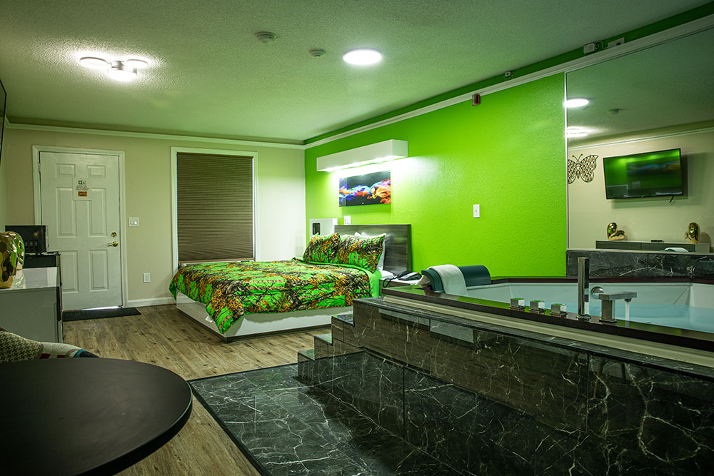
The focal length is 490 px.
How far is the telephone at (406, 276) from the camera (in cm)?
475.0
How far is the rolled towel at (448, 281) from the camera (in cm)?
260.5
